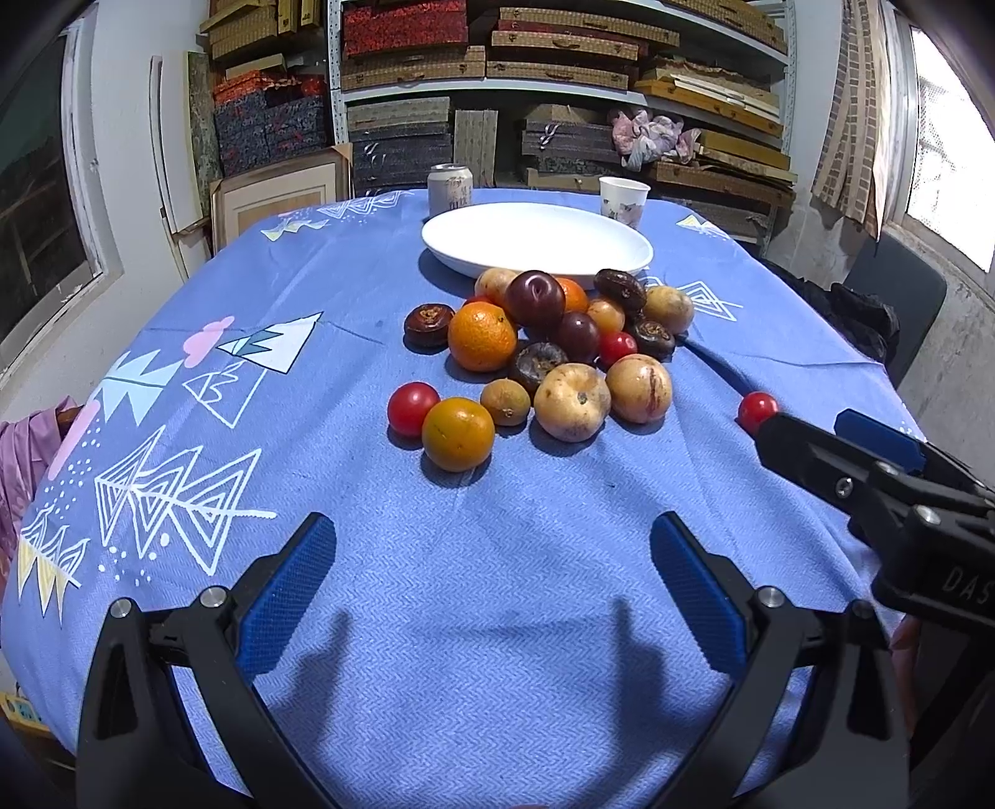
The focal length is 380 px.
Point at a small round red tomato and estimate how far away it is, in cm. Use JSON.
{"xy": [412, 400], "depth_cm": 20.4}
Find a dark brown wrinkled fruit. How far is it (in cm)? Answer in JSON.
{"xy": [616, 285], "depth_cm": 25.8}
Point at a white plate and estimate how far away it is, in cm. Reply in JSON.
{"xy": [558, 239], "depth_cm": 44.8}
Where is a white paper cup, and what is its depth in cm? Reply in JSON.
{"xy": [623, 198], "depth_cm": 43.4}
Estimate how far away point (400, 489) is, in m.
0.19
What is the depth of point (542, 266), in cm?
38.0
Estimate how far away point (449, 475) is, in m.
0.20
